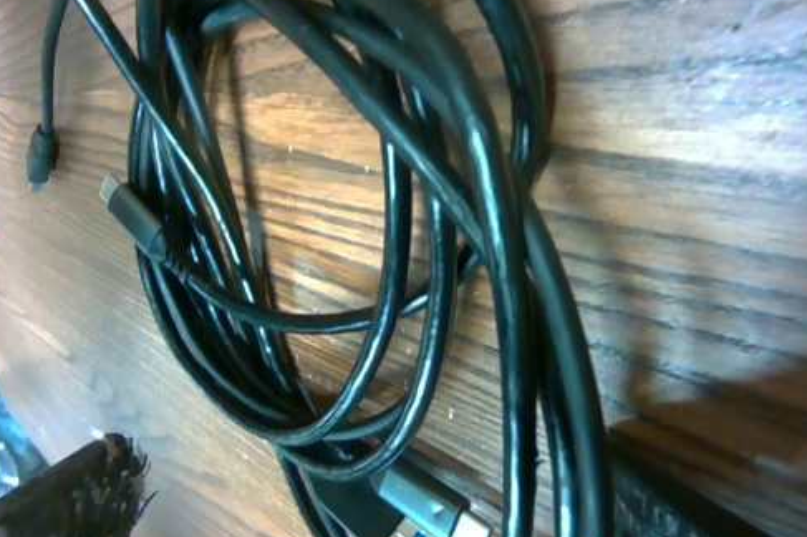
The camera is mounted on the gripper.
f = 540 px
does the gripper need to shift right to line up with the small plug seen at (x=43, y=140)
(yes/no)
No

tcp to the small plug seen at (x=43, y=140) along the approach axis, how far
0.148 m

Going by the picture from the wrist, should the gripper shift up or shift down to point at the small plug seen at (x=43, y=140)?
Up

